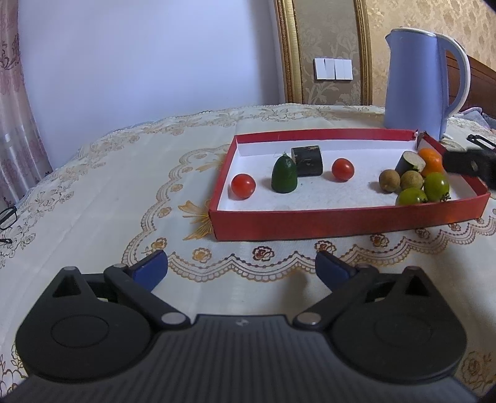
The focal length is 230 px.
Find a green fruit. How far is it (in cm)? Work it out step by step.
Location: (285, 178)
Endpoints: (284, 153), (284, 193)
Apparent size = 193 - 153 = 40 px
True size ≈ 4.3 cm
Depth = focal length * true size / apparent size = 230 * 4.3 / 40 = 24.7 cm
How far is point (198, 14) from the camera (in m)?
0.70
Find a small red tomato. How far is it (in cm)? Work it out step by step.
Location: (243, 185)
Endpoints: (233, 178), (252, 193)
Apparent size = sqrt((252 - 233)^2 + (193 - 178)^2) = 24 px
True size ≈ 2.6 cm
Depth = focal length * true size / apparent size = 230 * 2.6 / 24 = 24.9 cm
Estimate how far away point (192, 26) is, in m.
0.73
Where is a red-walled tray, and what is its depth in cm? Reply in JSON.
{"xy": [359, 209], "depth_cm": 16.6}
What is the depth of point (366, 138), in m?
0.32
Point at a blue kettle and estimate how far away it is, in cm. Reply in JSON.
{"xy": [417, 102], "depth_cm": 32.4}
